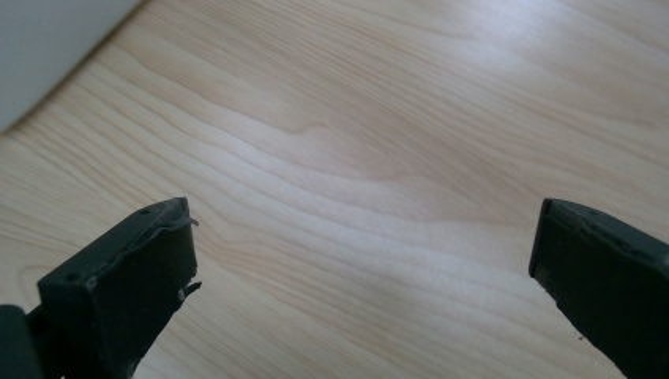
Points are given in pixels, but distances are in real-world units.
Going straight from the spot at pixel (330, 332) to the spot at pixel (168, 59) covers 0.159 m.
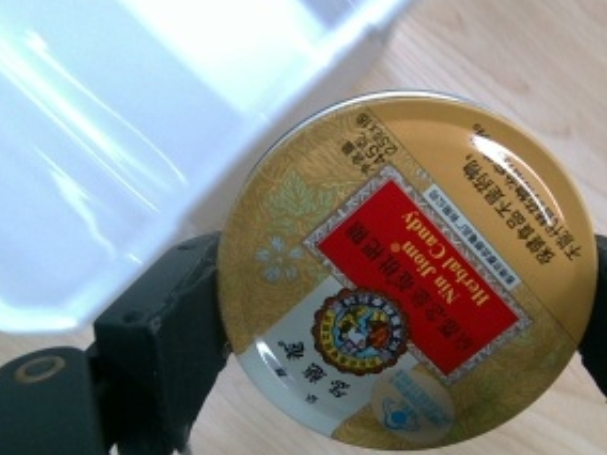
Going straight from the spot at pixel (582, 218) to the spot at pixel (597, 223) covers 0.196 m.
